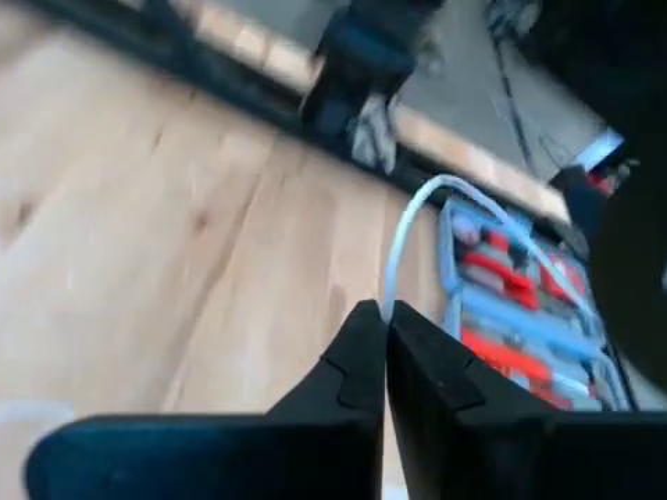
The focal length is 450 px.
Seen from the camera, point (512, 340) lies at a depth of 415 millimetres.
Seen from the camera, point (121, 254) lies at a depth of 312 millimetres.
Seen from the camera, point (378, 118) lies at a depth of 471 millimetres.
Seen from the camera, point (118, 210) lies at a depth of 331 millimetres.
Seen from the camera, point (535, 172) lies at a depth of 2683 millimetres.
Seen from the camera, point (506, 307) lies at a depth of 432 millimetres.
